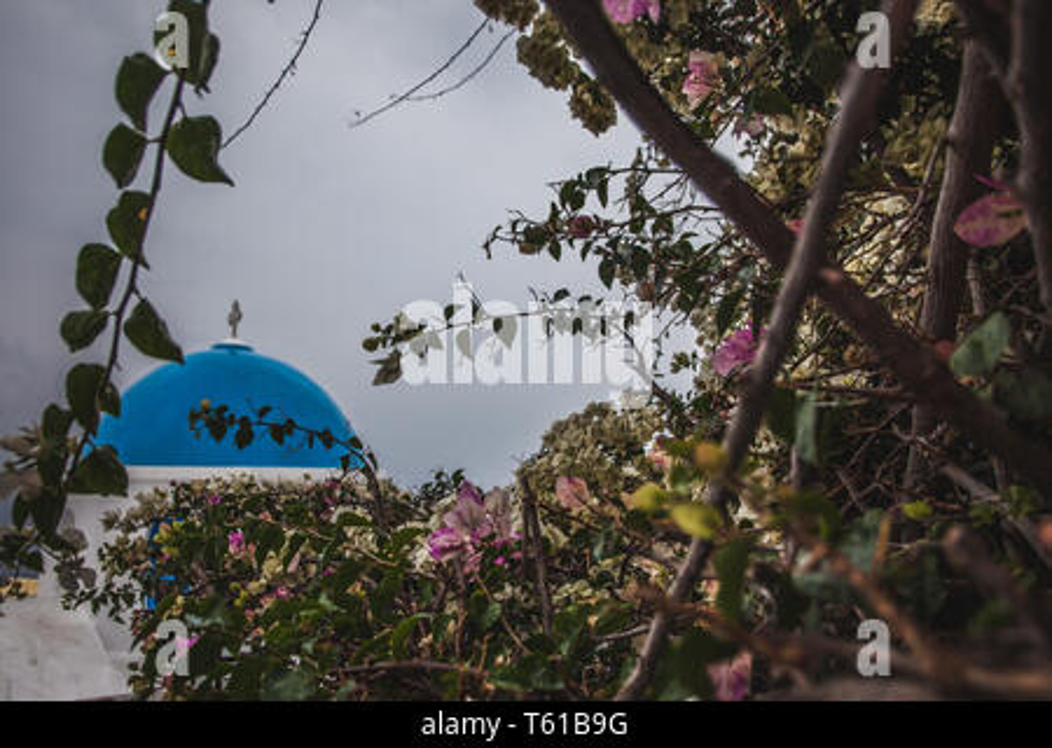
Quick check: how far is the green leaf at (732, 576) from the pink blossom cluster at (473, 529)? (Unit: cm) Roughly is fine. ~64 centimeters
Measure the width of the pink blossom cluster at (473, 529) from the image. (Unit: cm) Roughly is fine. ~11 centimeters
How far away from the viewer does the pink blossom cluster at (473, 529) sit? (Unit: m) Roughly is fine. ~1.27 meters
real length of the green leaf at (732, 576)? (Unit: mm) ~62 millimeters
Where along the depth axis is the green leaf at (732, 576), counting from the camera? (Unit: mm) ~684 millimeters
